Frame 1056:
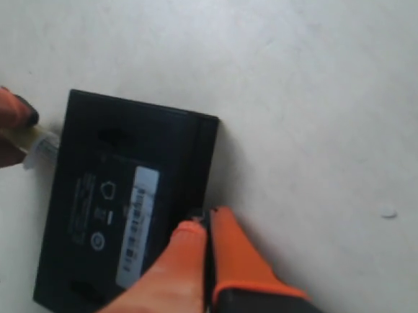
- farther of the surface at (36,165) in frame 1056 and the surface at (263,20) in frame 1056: the surface at (36,165) in frame 1056
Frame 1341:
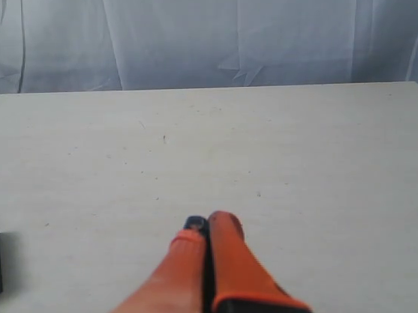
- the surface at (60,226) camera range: 15.3 inches
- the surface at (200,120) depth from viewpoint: 22.2 inches
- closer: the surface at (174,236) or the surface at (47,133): the surface at (174,236)
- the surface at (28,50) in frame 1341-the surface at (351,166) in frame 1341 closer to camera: the surface at (351,166) in frame 1341
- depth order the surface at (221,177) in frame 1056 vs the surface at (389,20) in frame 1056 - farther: the surface at (221,177) in frame 1056
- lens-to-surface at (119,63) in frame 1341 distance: 28.8 inches
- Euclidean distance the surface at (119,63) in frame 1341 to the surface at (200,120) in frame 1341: 10.7 inches
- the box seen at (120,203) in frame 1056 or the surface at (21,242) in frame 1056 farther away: the surface at (21,242) in frame 1056
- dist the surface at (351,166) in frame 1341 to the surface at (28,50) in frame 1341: 24.9 inches
